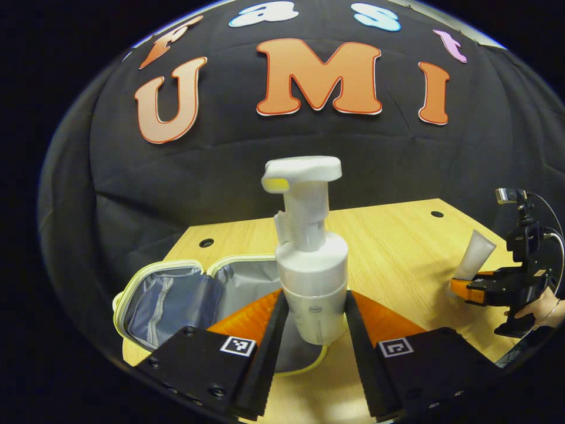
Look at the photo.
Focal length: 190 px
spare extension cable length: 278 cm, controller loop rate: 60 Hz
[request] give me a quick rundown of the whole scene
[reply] A gripper with orange and black fingers is holding a white pump bottle above a light wooden table. An open pouch with a grey lining lies on the table, and a second gripper on the right is by a pale tube. Behind it all is a dark cloth backdrop with colourful letters on it.
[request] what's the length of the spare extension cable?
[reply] 278 cm
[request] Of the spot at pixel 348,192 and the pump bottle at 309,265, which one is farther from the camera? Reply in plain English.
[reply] The spot at pixel 348,192 is farther.
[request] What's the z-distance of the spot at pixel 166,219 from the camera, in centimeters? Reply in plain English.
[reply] 69.7 centimetres.
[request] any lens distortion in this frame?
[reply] yes, strong fisheye distortion
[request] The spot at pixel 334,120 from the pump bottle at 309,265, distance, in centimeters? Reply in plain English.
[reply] Straight line: 54.3 centimetres.
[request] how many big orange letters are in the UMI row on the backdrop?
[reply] three
